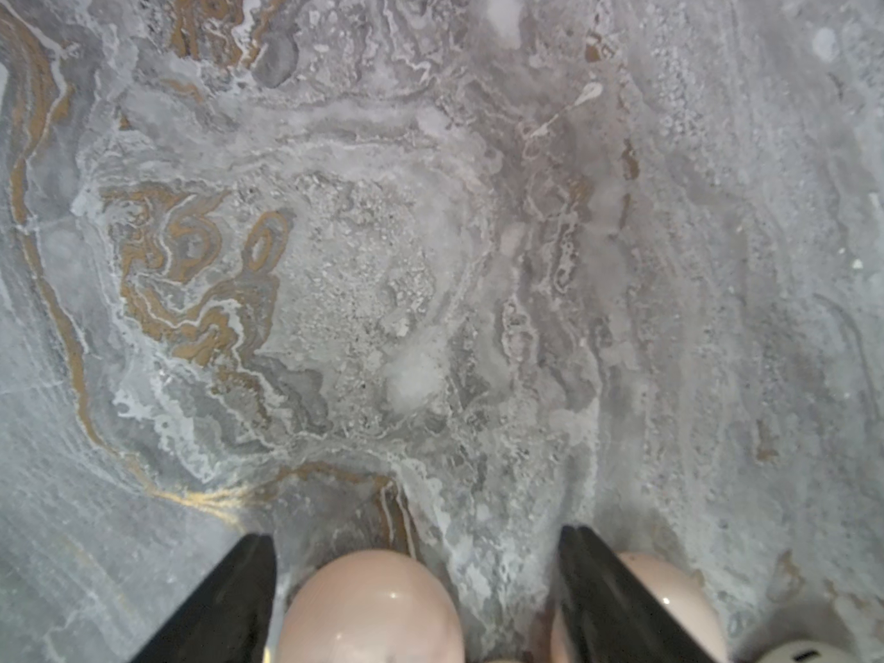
Question: Give me the side offset to the glossy pale pink earphone case at pixel (x=372, y=613), measured from the fingertips.
Answer: Left by 0.011 m

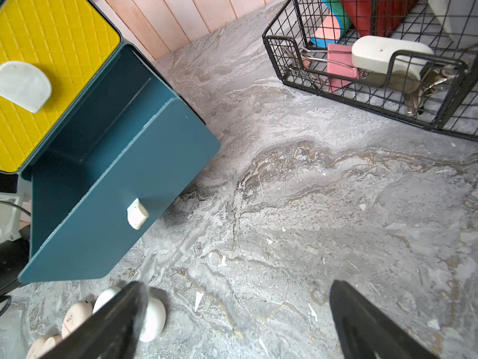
Question: Give me the side offset to the pulled-out teal drawer at pixel (x=113, y=202), measured from the fingertips.
Answer: Left by 0.108 m

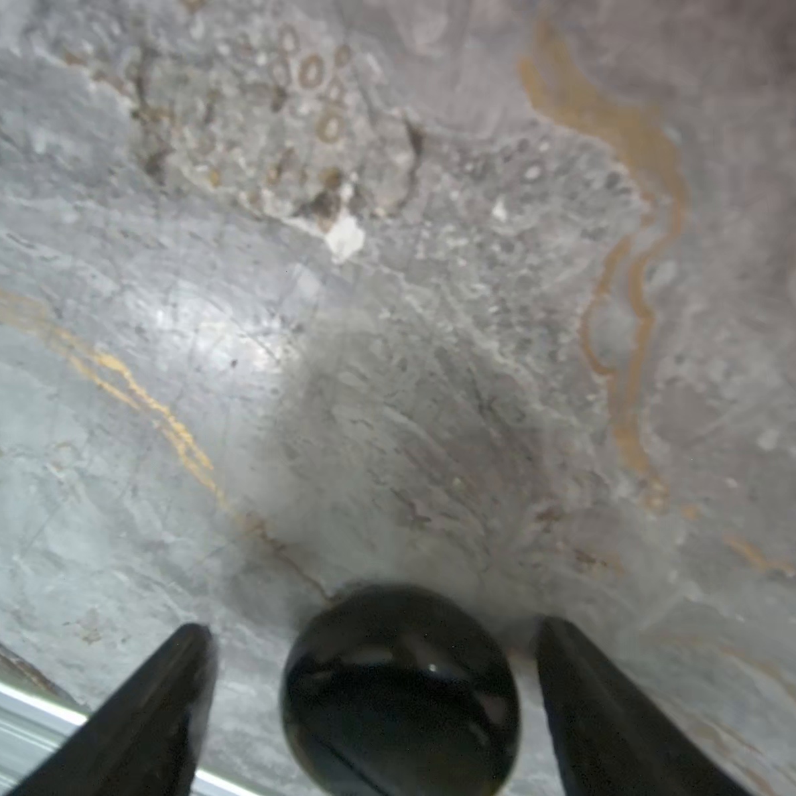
Question: Give me the side offset to the black case at pixel (x=400, y=690), measured from the fingertips.
Answer: Right by 0.004 m

